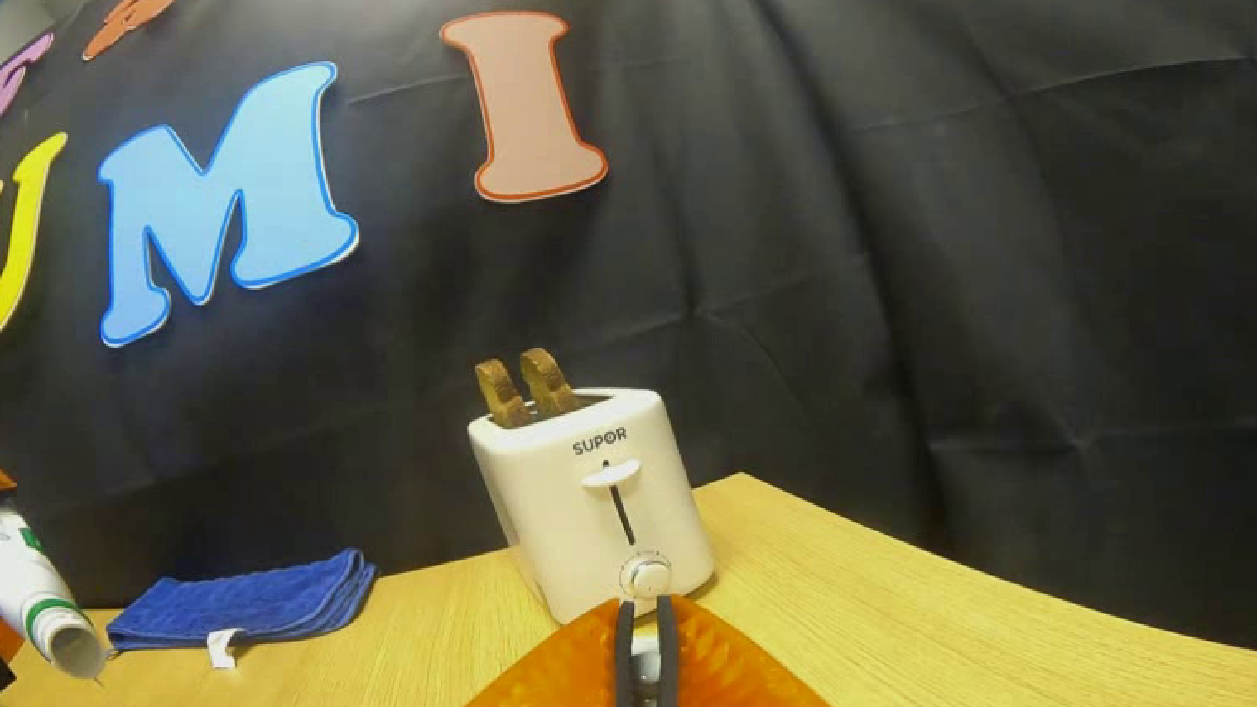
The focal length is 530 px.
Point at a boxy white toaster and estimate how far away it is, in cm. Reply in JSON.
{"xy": [585, 471], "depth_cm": 29.5}
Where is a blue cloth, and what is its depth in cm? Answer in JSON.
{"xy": [290, 603], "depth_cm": 38.0}
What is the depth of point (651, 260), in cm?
58.7
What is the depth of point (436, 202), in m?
0.50
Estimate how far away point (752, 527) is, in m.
0.42
